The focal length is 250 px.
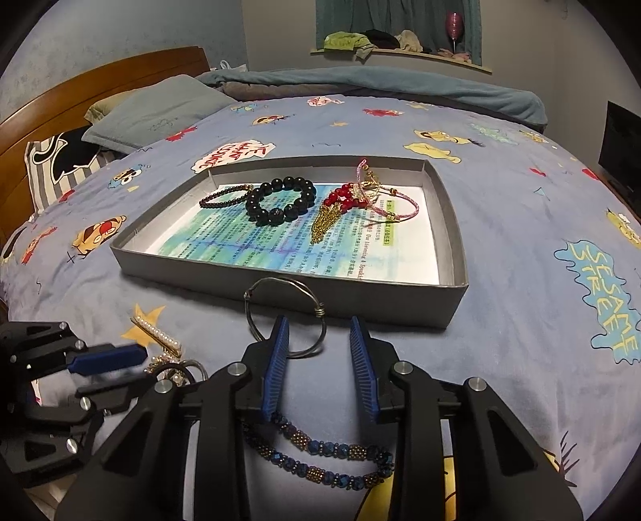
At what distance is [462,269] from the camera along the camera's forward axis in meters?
0.111

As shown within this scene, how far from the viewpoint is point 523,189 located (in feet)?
0.823

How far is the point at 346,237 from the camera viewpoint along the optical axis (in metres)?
0.200

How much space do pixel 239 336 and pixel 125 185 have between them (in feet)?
1.667

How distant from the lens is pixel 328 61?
1650 millimetres

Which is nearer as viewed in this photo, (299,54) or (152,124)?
(152,124)

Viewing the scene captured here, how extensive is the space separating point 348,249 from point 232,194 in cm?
19.3

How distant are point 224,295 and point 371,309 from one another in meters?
0.096

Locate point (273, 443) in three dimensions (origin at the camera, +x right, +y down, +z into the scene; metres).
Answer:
(-0.021, 0.089, 0.096)

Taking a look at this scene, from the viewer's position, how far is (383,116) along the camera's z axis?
571 mm

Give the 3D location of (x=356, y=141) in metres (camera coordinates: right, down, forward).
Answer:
(0.070, -0.218, 0.401)

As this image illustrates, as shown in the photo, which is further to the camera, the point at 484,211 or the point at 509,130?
the point at 509,130

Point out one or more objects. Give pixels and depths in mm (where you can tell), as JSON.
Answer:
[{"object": "thin dark bracelet", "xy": [224, 195]}, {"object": "blue bead bracelet", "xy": [317, 457]}, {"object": "black bead bracelet", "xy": [281, 200]}, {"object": "wire bangle", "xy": [287, 317]}, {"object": "grey tray", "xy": [281, 287], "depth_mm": 130}, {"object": "wooden headboard", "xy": [80, 88]}]

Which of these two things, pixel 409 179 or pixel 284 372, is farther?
pixel 409 179

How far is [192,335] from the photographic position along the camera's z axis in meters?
0.145

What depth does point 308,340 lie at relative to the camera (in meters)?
0.132

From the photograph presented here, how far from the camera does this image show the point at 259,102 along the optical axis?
0.866 meters

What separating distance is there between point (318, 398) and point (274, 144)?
0.449 m
